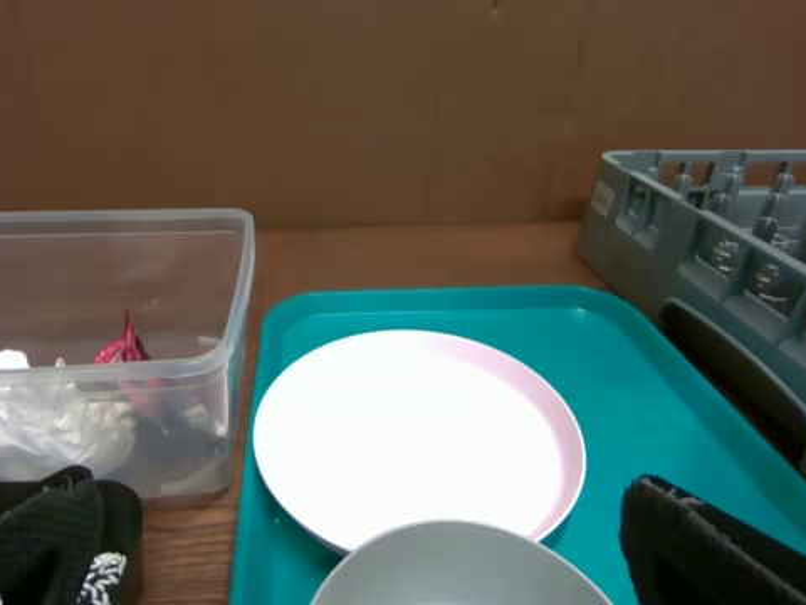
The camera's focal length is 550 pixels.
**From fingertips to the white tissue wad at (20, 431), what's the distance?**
approx 8.5 inches

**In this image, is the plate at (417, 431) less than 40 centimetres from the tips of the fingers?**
yes

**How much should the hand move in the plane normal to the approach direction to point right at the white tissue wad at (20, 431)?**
6.1 inches left, 3.4 inches down

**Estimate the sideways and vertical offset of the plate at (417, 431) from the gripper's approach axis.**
1.3 inches right, 5.6 inches down

